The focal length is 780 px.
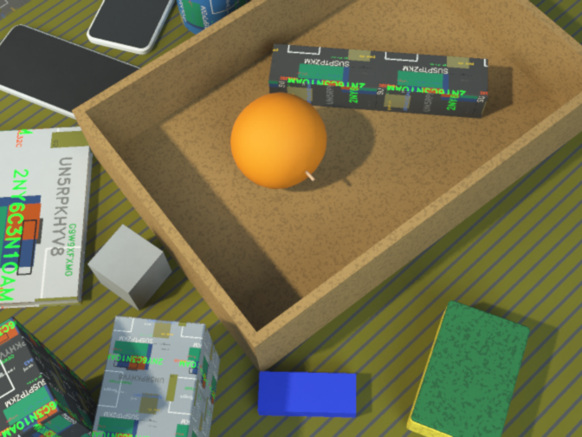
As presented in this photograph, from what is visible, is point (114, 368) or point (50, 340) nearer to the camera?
point (114, 368)

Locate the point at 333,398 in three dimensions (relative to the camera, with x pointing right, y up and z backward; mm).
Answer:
(32, -139, -601)

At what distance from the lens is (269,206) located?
2.265 ft

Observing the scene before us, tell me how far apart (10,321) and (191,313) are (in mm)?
195

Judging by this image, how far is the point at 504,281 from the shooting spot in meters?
0.657

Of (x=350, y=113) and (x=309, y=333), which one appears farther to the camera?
(x=350, y=113)

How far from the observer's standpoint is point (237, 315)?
0.572 m

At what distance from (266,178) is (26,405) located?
0.275 meters

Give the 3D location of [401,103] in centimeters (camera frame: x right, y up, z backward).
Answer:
(10.2, 10.6, -71.5)

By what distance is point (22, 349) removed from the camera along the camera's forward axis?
47.2cm

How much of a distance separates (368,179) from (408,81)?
95 mm

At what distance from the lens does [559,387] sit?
0.617 meters

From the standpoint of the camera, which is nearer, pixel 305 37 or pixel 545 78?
pixel 545 78

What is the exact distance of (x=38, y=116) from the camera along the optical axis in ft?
2.437

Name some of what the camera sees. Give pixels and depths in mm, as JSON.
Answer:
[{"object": "block", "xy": [307, 394], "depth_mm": 603}, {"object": "box", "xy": [381, 80], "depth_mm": 702}, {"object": "sponge", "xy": [468, 375], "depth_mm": 584}]

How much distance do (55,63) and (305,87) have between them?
0.250 metres

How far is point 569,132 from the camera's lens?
27.18 inches

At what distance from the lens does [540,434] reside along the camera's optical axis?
23.67 inches
